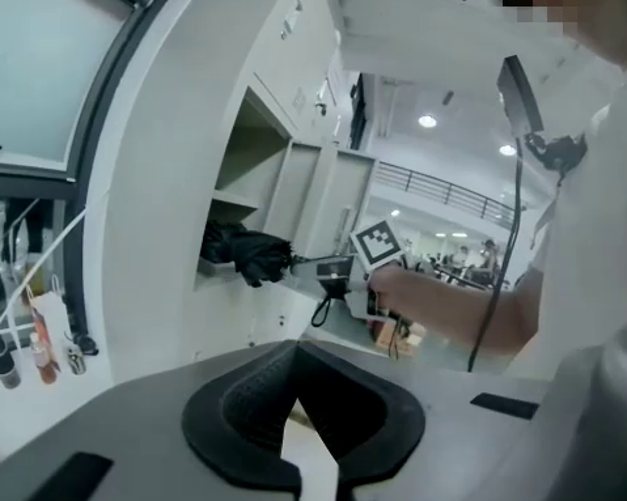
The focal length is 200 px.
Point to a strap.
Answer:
[323,305]

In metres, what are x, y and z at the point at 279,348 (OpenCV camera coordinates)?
(-0.016, 0.050, 0.094)

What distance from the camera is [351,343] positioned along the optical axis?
5.466 feet

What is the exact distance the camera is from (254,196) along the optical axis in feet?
1.922

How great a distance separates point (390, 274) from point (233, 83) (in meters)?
0.416

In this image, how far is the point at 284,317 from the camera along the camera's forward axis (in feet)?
3.386

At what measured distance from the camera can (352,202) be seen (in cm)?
51.3

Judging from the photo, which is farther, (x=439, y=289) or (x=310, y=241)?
(x=310, y=241)

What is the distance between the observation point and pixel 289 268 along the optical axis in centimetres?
37.6

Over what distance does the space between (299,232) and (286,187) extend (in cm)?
13.7

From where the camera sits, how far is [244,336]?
64.6cm

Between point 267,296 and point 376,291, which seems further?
point 267,296

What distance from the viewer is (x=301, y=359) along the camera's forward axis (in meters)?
0.096

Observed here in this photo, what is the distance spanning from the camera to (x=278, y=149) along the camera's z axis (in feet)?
1.812

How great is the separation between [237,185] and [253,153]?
116mm

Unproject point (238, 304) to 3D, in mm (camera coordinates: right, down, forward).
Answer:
(-217, 160, 544)

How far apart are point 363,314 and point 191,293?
0.328m

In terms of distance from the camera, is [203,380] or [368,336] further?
[368,336]
